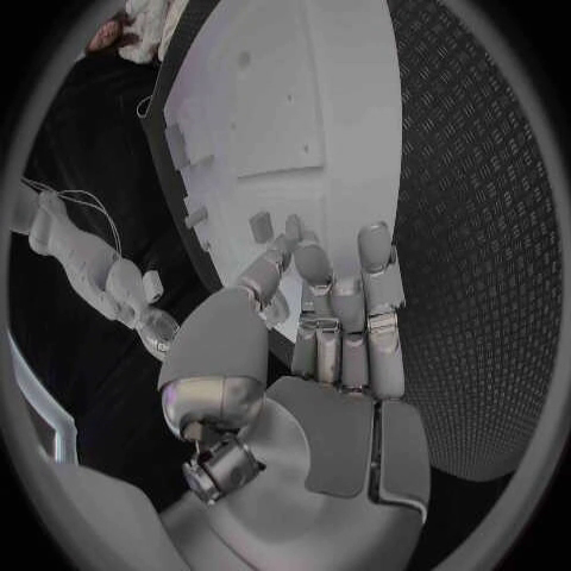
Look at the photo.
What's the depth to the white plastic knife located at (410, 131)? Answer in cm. The camera can't see the white plastic knife from here.
